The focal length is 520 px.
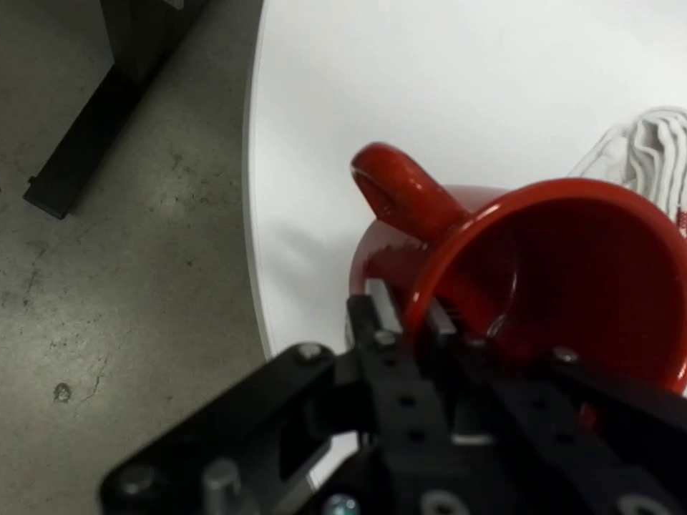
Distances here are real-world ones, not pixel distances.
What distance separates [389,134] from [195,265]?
79.9 centimetres

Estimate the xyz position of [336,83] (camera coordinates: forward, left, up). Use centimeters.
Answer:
(28.8, 0.4, 9.5)

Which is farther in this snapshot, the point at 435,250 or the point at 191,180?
the point at 191,180

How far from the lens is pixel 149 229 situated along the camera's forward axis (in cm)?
99.5

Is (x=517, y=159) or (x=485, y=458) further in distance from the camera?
(x=517, y=159)

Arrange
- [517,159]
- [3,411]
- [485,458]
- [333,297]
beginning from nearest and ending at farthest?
1. [485,458]
2. [333,297]
3. [517,159]
4. [3,411]

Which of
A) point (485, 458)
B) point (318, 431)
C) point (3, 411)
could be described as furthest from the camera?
point (3, 411)

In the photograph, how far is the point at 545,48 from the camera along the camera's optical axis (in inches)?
13.05

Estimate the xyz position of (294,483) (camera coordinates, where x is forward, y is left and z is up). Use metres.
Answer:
(0.113, 0.011, -0.049)

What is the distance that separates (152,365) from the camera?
984 millimetres

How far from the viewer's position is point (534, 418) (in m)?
0.097

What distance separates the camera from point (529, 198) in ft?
0.483

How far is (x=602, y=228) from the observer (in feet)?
0.576

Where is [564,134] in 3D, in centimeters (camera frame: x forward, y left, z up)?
(33.4, -13.5, 7.6)

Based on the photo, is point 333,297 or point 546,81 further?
point 546,81

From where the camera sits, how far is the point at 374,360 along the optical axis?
12.1 cm

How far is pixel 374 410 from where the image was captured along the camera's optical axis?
100 mm

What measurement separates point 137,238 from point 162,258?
61 mm

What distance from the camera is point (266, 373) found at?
0.112 metres

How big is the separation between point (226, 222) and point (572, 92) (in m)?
0.805

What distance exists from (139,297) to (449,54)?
836 mm

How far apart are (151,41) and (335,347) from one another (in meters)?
0.683
